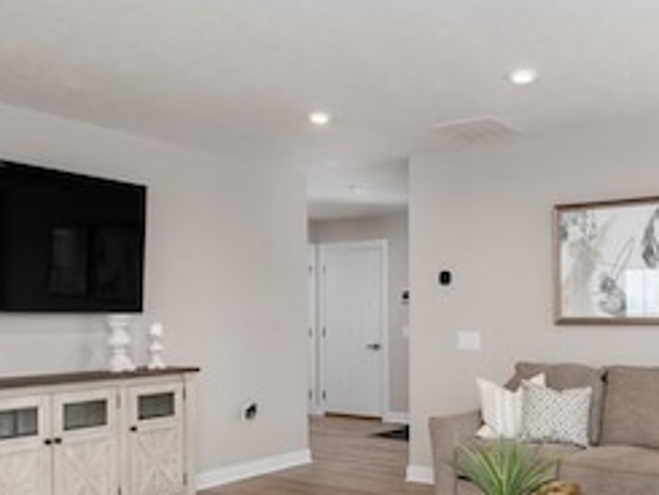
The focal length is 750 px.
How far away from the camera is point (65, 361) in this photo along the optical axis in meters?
4.61

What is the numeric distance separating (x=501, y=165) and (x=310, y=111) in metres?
1.39

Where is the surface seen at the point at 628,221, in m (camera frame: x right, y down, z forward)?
(1.80, -0.15, 4.31)

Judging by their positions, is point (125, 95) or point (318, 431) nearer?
point (125, 95)

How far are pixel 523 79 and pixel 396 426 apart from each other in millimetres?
5050

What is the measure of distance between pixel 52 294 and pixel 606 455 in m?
3.14

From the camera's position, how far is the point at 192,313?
5264 mm

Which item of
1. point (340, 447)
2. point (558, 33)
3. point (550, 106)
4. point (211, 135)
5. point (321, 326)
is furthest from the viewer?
point (321, 326)

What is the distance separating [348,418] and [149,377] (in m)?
4.42

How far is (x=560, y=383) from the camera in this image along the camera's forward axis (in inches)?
166

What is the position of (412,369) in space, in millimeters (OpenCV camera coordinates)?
(610, 878, 5209)

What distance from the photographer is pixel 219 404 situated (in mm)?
5358

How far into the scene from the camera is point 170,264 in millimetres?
5157

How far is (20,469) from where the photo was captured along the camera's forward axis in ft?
12.6

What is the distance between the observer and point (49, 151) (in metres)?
4.59

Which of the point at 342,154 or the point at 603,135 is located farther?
the point at 342,154

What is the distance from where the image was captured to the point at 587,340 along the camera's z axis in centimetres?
442

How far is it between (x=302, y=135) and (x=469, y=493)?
243cm

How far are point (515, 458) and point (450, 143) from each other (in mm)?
3111

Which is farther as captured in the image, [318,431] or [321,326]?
[321,326]

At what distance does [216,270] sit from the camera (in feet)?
17.9

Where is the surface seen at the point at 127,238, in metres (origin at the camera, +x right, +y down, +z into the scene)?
(-1.18, -0.03, 4.79)

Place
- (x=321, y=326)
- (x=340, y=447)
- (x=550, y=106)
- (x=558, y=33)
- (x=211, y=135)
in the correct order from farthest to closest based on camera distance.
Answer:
1. (x=321, y=326)
2. (x=340, y=447)
3. (x=211, y=135)
4. (x=550, y=106)
5. (x=558, y=33)
